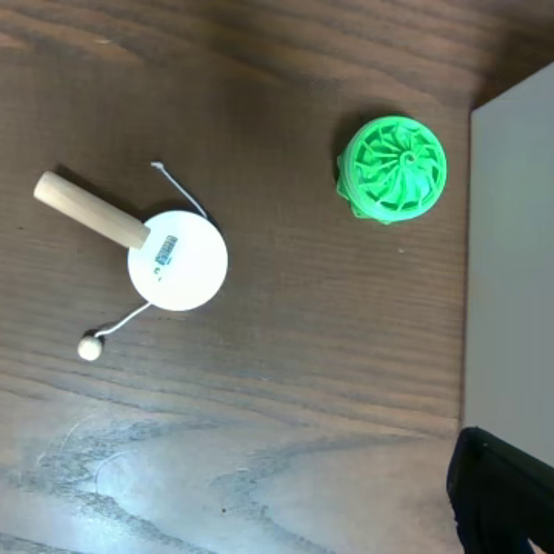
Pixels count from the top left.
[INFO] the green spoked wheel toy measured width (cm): 5.2
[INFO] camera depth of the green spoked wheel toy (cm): 24.2
